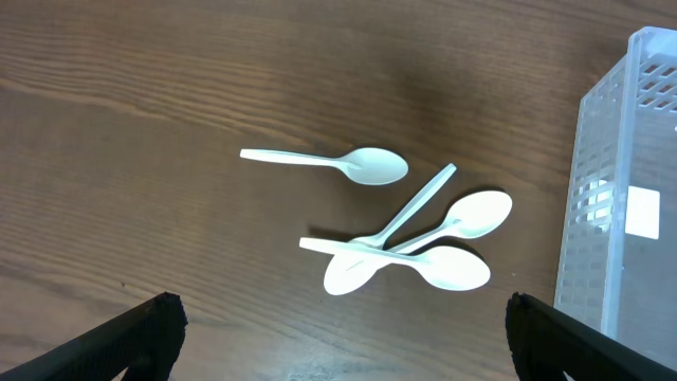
Q: Lateral offset direction of the spoon at pixel (450,268) relative to the TCP: left or right?
A: Right.
Q: how much further does the gripper need to advance to be level with the spoon at pixel (450,268)
A: 175 millimetres.
